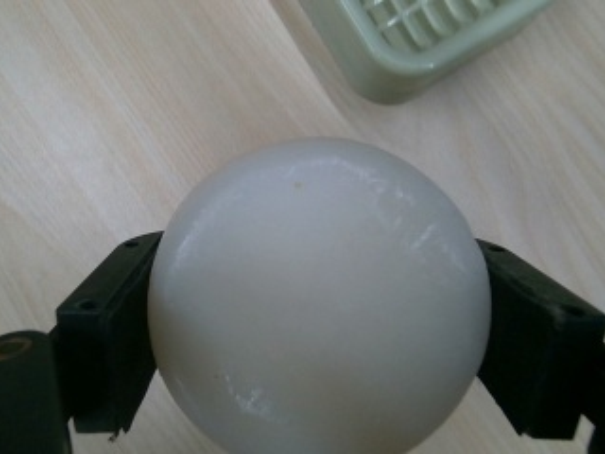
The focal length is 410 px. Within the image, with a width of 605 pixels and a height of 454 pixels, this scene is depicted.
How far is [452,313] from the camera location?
0.076 metres

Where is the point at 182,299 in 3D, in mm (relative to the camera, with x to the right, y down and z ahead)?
(-22, 13, 72)

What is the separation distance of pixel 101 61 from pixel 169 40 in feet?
0.099

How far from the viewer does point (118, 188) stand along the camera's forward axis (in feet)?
0.554

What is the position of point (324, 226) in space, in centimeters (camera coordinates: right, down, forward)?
(0.4, 0.0, 7.1)

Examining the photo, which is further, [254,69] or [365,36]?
[254,69]

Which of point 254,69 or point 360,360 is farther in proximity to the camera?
point 254,69

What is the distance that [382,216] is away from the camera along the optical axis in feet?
0.239

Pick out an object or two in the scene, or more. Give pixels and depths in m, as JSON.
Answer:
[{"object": "smooth white ball", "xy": [320, 292], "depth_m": 0.072}]

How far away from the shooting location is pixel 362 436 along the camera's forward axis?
0.245 ft

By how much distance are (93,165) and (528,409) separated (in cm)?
16.9

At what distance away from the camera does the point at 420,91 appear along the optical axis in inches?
6.64

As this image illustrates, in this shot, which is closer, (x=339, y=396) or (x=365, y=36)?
(x=339, y=396)

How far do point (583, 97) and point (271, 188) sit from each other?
0.168 meters

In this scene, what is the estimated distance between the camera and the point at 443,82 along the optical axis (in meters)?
0.175

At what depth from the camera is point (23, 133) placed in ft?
0.540

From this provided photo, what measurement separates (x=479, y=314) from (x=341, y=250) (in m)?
0.030

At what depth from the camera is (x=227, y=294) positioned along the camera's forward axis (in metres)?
0.072
